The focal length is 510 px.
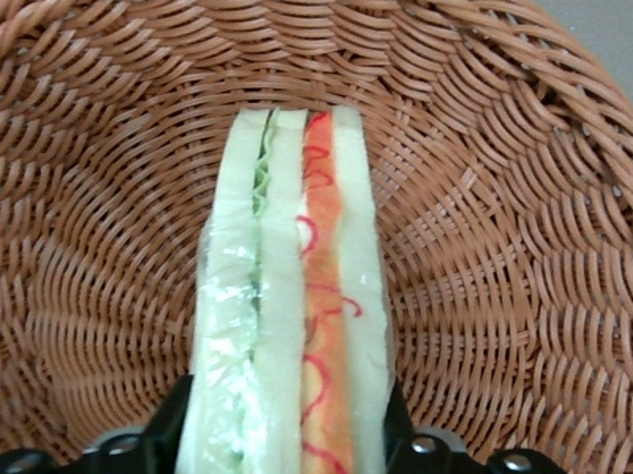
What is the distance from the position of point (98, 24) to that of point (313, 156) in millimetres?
84

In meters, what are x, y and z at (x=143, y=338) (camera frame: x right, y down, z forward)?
(-0.076, 0.045, 0.227)

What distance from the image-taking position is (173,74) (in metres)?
0.196

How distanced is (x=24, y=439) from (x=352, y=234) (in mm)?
167

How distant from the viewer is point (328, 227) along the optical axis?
152 millimetres

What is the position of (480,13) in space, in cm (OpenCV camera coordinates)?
(5.1, -7.0, 15.8)

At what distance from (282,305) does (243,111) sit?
0.077m

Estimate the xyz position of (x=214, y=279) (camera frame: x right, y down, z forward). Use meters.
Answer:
(-0.028, 0.012, 0.140)

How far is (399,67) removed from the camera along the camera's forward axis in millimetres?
188

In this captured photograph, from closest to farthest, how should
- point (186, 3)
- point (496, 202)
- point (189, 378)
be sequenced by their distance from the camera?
point (189, 378), point (186, 3), point (496, 202)

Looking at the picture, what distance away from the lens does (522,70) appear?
0.543 feet

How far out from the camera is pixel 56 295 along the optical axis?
0.217m

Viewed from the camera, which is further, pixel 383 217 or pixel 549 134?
pixel 383 217

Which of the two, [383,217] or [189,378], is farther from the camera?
[383,217]

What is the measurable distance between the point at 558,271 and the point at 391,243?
0.065 m

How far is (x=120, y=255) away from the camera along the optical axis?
220 millimetres

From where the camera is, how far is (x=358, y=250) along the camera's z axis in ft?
0.491

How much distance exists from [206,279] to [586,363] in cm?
14.3

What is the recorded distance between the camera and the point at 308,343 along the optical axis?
0.438 feet

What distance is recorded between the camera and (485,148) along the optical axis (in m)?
0.194

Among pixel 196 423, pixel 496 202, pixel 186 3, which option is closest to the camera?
pixel 196 423

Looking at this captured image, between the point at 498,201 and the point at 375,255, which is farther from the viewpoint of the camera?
the point at 498,201

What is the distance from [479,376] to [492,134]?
10.0cm
